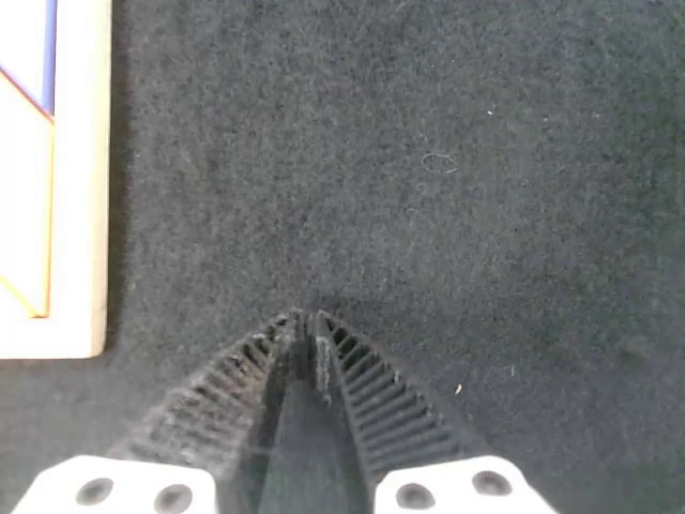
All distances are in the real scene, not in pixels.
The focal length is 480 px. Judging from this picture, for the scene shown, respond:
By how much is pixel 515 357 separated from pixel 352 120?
8.4cm

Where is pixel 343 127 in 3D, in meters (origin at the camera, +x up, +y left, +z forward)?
(0.036, -0.002, 0.142)

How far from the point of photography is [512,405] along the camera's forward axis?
0.14 meters

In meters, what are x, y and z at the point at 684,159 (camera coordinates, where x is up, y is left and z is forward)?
(0.026, -0.101, 0.141)

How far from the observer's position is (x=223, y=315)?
13.9cm

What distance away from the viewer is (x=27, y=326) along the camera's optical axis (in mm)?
131

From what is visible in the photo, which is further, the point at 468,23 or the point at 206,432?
the point at 468,23

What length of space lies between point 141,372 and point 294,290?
0.05 m

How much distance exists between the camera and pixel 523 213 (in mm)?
143

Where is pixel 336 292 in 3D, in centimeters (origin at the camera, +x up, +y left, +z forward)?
(-1.3, 0.0, 14.1)

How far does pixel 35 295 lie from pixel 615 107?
0.558 feet

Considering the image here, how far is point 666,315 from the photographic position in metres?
0.14

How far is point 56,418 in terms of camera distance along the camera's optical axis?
0.448ft

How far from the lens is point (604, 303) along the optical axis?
0.14 m

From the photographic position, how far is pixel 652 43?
0.14 meters

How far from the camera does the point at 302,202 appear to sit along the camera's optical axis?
0.463 ft

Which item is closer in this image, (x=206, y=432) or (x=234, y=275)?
(x=206, y=432)

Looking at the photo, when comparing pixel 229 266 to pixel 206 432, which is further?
pixel 229 266

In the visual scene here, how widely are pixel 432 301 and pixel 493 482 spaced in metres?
0.07

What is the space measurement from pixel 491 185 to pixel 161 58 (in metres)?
0.10

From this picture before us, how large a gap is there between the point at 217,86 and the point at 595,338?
133mm
